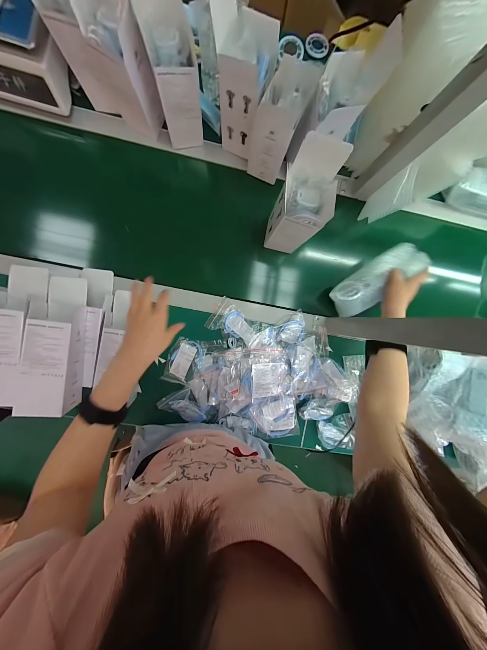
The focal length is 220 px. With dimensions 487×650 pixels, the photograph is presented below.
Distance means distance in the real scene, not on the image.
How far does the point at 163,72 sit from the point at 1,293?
0.475 m

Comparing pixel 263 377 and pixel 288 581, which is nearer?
pixel 288 581

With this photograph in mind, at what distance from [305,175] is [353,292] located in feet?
0.844

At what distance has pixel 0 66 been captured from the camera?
40.7cm

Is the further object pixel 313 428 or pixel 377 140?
pixel 313 428

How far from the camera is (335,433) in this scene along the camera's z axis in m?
0.538

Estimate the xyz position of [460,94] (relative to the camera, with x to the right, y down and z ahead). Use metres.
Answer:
(0.295, -0.314, 0.301)

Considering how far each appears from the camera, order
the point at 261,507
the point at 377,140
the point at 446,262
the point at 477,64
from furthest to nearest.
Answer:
1. the point at 446,262
2. the point at 377,140
3. the point at 477,64
4. the point at 261,507

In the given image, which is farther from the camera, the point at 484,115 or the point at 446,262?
the point at 446,262

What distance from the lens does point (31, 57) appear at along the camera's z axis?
39.1 centimetres

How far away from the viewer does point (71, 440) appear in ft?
0.982

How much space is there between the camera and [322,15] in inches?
32.69

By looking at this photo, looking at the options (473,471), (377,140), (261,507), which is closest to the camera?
(261,507)

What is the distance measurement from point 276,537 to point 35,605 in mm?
156

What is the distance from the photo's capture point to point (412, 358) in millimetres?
523

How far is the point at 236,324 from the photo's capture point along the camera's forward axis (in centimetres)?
52.6

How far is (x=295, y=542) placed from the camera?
0.163 m

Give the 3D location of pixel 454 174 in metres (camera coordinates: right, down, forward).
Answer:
(0.429, -0.306, 0.450)

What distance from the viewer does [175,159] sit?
2.062 feet

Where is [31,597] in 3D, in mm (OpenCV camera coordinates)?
(-133, 172, 139)

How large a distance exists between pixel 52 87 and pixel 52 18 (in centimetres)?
10.7

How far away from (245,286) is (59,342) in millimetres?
601

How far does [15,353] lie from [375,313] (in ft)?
2.278
